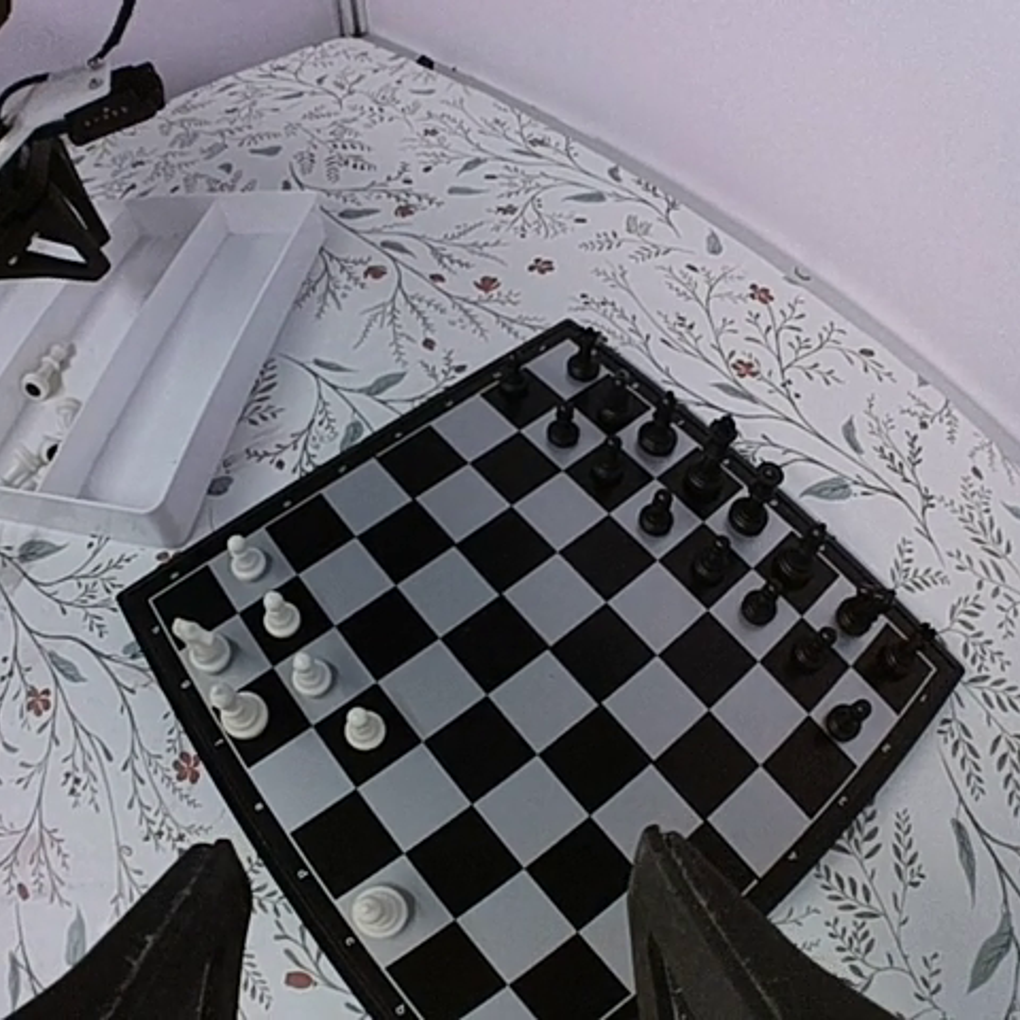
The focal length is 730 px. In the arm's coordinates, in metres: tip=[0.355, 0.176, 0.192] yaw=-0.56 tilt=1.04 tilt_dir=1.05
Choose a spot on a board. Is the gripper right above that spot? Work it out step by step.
Board: at (593, 702)
Where the gripper would land: (460, 915)
Gap right in the picture ~ 0.056 m
Gap up in the picture ~ 0.081 m
Picture right, in the arm's axes = (cos(yaw), sin(yaw)) = (cos(-0.56), sin(-0.56)) = (0.847, -0.531)
Picture up, in the arm's axes = (-sin(yaw), cos(yaw)) = (0.531, 0.847)
Move = gap right * picture right + gap up * picture up = 0.056 * (0.847, -0.531) + 0.081 * (0.531, 0.847) = (0.090, 0.039) m
Target = tip + move = (0.355, 0.176) + (0.090, 0.039) = (0.445, 0.215) m
Length of the move = sqrt(0.090**2 + 0.039**2) = 0.098 m
Lined up (within 0.02 m)? 0.098 >= 0.02, so no
